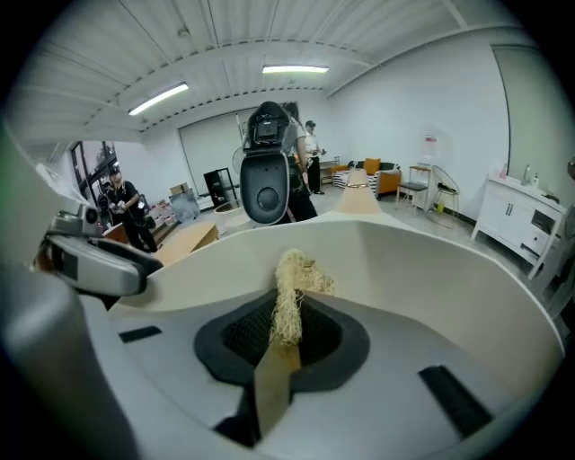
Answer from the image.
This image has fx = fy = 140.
<question>Using depth, how far is pixel (x=340, y=192) from pixel (x=184, y=189) in metres?</question>
<answer>4.10</answer>
<question>Tell me how far into the scene pixel (x=169, y=175) sits, measured from the camera. (Unit: metres)</question>
<answer>3.05</answer>
<question>how about pixel (x=340, y=192), is it farther than 4.8 m from the camera</question>
<answer>No.</answer>
